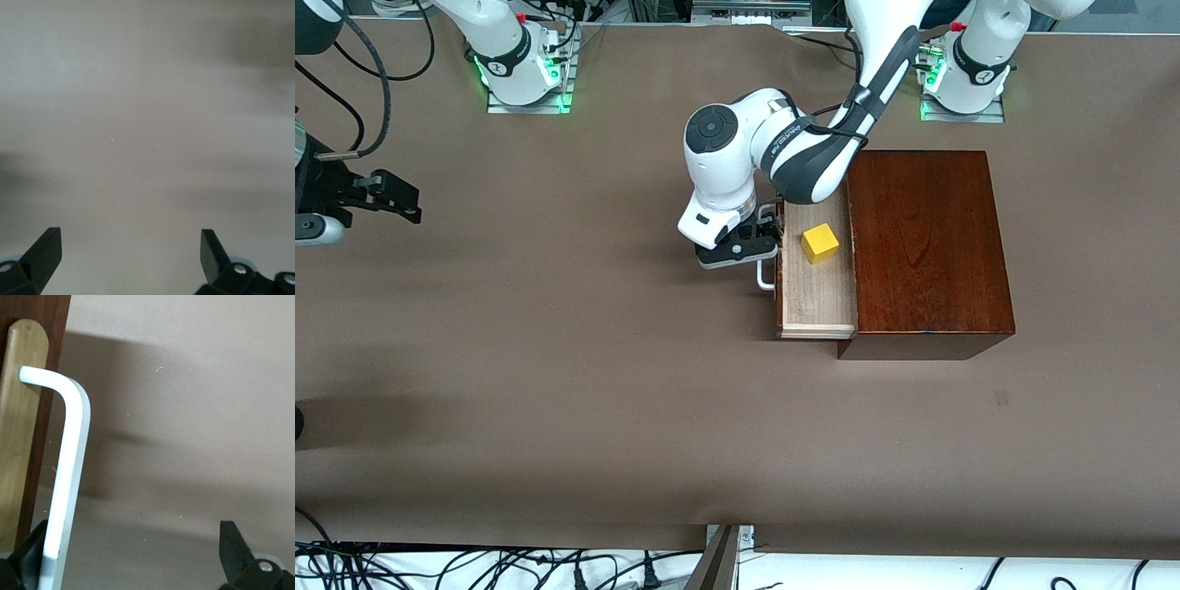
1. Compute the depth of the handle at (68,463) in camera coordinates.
Around 11.6 cm
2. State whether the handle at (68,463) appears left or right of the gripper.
Left
